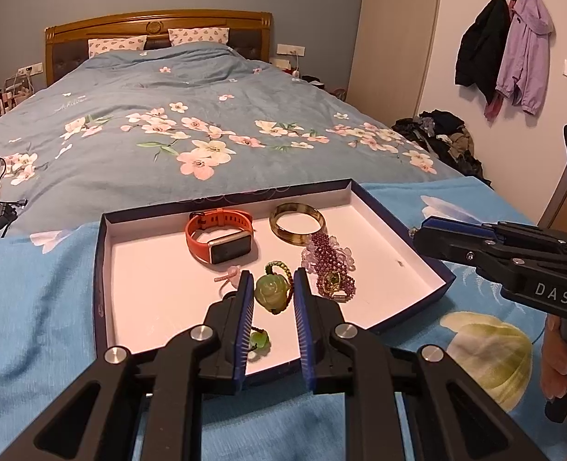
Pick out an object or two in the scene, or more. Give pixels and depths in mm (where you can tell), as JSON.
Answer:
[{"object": "blue blanket", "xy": [14, 314]}, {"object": "green pendant", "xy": [271, 294], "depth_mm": 122}, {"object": "shallow navy tray", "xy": [368, 269], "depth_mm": 277}]

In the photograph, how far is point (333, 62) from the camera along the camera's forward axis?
225.9 cm

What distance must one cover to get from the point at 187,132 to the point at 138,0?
1.804m

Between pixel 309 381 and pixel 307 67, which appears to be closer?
pixel 309 381

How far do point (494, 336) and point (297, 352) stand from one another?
0.668ft

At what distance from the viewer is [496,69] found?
1.013m

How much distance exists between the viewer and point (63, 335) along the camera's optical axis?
0.163 metres

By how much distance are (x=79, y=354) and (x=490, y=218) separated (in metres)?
0.567

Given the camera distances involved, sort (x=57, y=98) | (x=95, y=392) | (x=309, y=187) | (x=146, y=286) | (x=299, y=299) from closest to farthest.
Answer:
(x=95, y=392) < (x=299, y=299) < (x=146, y=286) < (x=309, y=187) < (x=57, y=98)

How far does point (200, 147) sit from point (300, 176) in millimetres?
213

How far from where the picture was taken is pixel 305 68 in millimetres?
2213

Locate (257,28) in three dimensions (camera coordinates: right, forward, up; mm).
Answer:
(-189, 1771, 1527)

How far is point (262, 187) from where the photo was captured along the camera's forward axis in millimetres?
502

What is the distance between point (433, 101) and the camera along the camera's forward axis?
163.4 centimetres

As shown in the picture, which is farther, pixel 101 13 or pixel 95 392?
pixel 101 13

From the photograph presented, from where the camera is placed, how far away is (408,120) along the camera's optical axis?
1616 millimetres

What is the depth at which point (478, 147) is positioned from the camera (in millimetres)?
1396

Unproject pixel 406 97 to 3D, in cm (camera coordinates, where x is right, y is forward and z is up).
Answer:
(94.9, 184.2, 97.9)
